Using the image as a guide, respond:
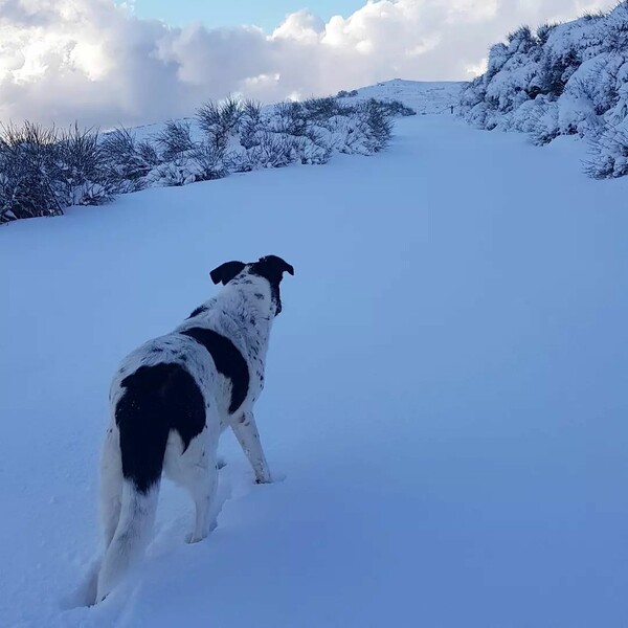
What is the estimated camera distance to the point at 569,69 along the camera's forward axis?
16.8 metres

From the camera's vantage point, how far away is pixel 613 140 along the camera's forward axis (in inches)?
337

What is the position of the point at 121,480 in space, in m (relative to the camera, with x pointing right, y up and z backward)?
(-0.85, -0.73, -2.26)

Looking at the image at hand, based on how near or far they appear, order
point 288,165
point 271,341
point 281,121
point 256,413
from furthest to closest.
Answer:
1. point 281,121
2. point 288,165
3. point 271,341
4. point 256,413

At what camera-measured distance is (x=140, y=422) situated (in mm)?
2217

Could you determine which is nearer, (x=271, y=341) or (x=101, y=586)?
(x=101, y=586)

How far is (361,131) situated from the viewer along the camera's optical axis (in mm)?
15805

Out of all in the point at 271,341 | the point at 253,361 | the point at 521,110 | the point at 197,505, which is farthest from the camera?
the point at 521,110

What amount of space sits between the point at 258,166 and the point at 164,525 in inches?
422

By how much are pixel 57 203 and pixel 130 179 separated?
14.4 ft

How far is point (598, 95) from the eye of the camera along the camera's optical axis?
1283 centimetres

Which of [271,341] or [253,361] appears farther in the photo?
[271,341]

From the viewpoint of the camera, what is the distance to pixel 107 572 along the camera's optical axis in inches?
79.9

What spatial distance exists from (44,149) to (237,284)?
769 centimetres

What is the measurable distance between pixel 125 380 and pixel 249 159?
10856 millimetres

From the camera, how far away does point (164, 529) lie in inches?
103

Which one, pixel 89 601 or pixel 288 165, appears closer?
pixel 89 601

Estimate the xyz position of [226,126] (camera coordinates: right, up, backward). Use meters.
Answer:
(-2.55, 5.48, -14.99)

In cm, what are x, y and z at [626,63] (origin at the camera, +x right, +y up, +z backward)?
(721, 579, -1185)

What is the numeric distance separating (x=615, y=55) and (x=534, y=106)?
4659 millimetres

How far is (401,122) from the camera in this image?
81.5 feet

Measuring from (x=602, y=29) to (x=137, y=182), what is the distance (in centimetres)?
1458

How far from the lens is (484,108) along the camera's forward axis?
21734 millimetres
